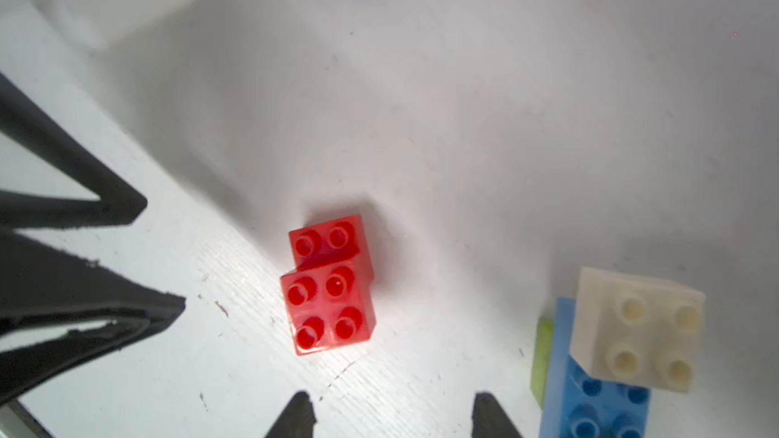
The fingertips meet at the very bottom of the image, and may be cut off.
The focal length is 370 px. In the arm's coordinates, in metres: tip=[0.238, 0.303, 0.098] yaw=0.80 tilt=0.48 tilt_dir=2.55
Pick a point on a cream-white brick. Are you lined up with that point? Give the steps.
Cream-white brick: pixel (635, 326)
Going straight down, the gripper lands at: (402, 315)
Error right in the picture ≈ 0.077 m
Error up in the picture ≈ 0.015 m, after correcting for the viewing angle (in raw pixels, the point is below the landing spot)
Picture right, in the arm's axes = (cos(yaw), sin(yaw)) = (cos(0.80), sin(0.80)) = (0.697, 0.717)
Picture up, in the arm's axes = (-sin(yaw), cos(yaw)) = (-0.717, 0.697)
Move = error right * picture right + error up * picture up = 0.077 * (0.697, 0.717) + 0.015 * (-0.717, 0.697) = (0.043, 0.066) m
Target = tip + move = (0.238, 0.303) + (0.043, 0.066) = (0.281, 0.369) m
Length of the move = sqrt(0.043^2 + 0.066^2) = 0.079 m
Lined up (within 0.02 m)? 0.079 >= 0.02, so no
